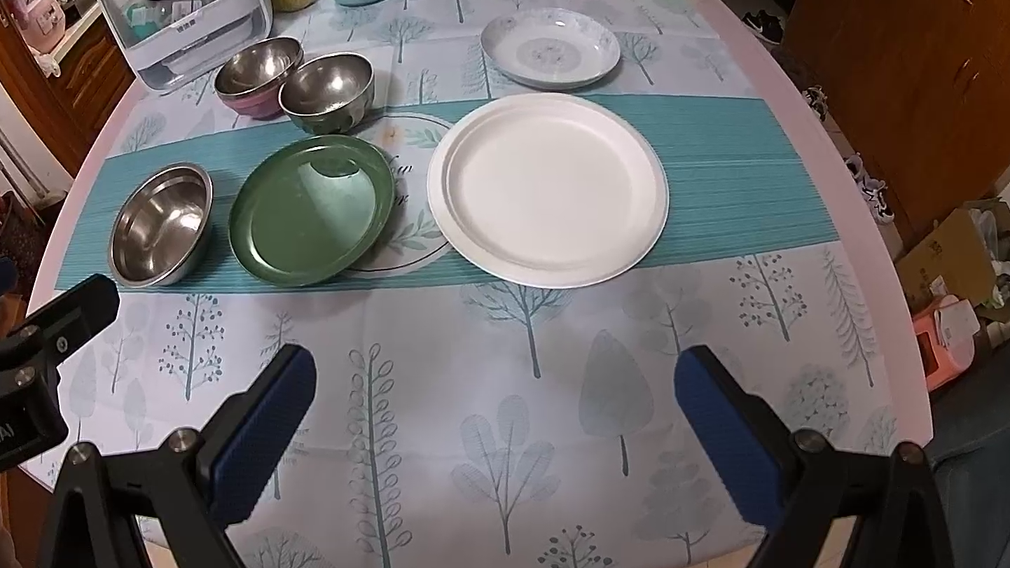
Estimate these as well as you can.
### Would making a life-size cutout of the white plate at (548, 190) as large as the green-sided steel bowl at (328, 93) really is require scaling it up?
no

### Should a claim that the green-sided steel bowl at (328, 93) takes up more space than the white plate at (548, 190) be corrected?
yes

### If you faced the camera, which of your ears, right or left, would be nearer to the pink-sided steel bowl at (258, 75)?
right

